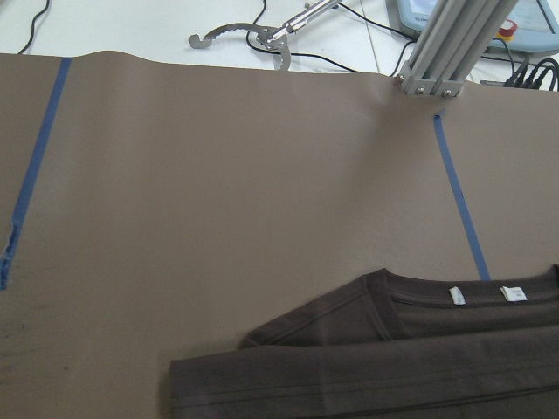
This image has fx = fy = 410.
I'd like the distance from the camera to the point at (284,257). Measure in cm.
34.7 cm

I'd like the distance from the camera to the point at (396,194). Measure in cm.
39.6 cm

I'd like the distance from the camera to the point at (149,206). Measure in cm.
35.4 cm

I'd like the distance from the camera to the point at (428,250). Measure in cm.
36.8 cm

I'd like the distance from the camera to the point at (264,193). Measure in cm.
37.7 cm

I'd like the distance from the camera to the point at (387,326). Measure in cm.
32.6 cm

